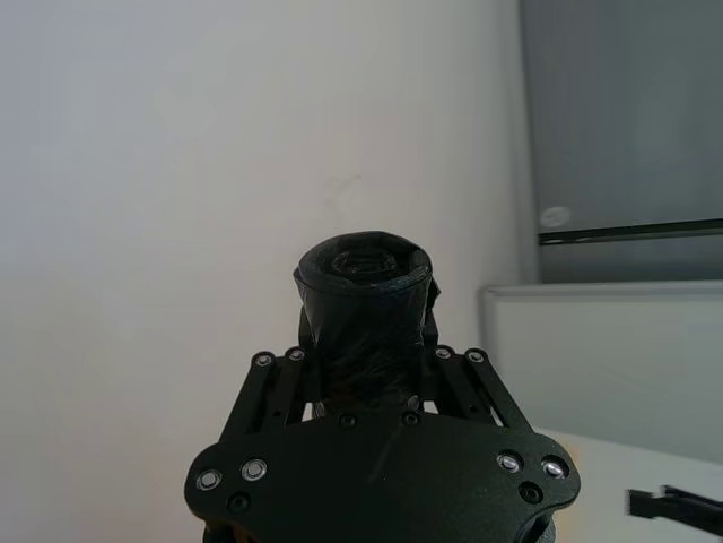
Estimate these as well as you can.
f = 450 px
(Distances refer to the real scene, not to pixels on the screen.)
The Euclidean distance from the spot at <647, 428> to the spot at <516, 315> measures 23.7cm.
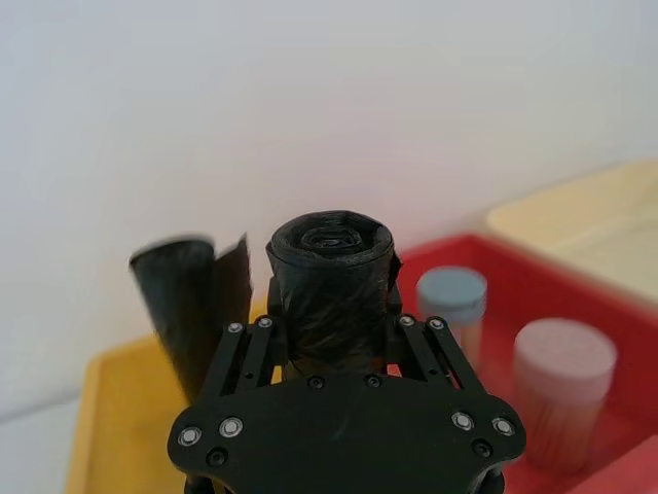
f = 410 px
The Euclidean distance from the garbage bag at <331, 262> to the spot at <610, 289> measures 23.0cm.
